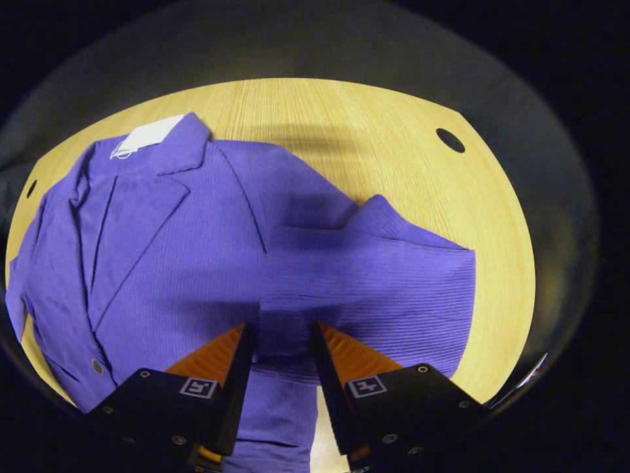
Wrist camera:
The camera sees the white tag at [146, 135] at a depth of 0.16 m.
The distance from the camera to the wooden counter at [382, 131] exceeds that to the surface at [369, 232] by 0.07 m.
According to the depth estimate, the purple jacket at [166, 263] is 0.13 m from the camera.
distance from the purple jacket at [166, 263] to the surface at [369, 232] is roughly 0.16 m
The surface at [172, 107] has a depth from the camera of 0.20 m.
